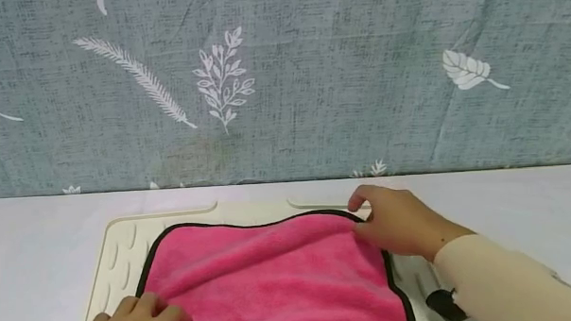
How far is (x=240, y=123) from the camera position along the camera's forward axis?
612 millimetres

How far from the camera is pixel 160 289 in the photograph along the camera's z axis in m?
0.506

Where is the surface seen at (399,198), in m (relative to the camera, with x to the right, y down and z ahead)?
(0.115, 0.044, 0.506)

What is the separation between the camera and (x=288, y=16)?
53.6 cm

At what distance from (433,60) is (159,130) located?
0.355m

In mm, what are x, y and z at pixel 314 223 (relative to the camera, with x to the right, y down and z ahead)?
(33, 86, 577)

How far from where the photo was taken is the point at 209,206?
0.625 meters

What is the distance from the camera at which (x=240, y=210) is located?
626mm

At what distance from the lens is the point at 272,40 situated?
0.551m

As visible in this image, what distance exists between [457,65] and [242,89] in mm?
264

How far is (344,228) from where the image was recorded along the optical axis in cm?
58.3

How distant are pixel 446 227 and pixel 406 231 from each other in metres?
0.035

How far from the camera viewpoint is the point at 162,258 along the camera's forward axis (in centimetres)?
54.8

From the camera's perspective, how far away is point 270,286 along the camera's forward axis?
0.524 m

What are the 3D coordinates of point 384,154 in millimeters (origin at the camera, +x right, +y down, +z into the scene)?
(135, -9, 678)

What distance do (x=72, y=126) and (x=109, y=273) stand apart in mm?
220
